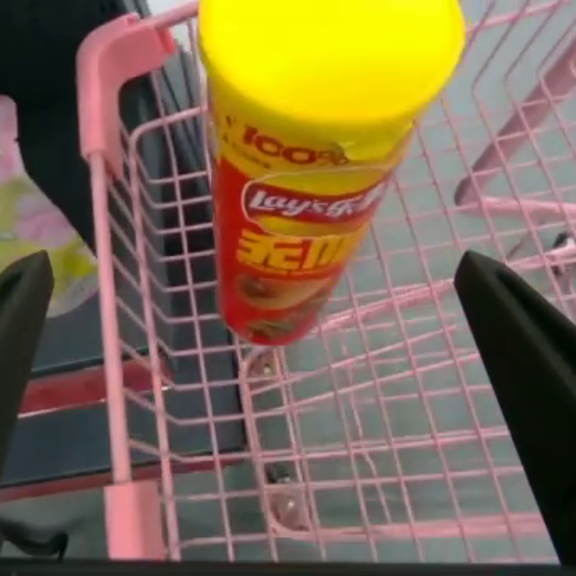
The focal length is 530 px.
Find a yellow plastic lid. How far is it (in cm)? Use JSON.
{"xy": [338, 64], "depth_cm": 13.5}
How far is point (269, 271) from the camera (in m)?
0.221
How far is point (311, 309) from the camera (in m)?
0.264
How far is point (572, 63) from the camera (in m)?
0.382
